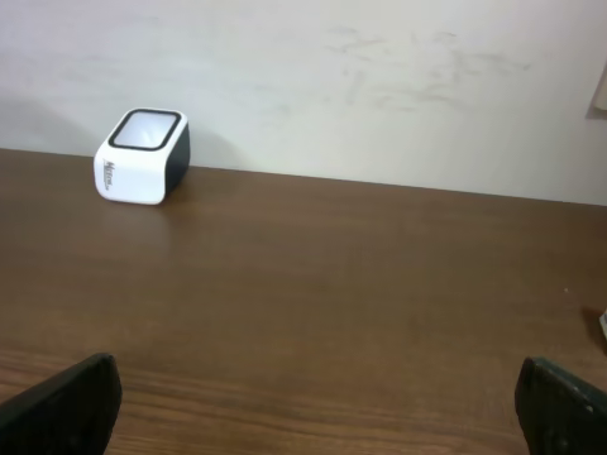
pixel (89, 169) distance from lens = 60.6 cm
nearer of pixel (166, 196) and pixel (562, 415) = pixel (562, 415)
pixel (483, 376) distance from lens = 31.2 cm
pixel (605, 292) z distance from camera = 41.5 cm
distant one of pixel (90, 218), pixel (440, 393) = pixel (90, 218)
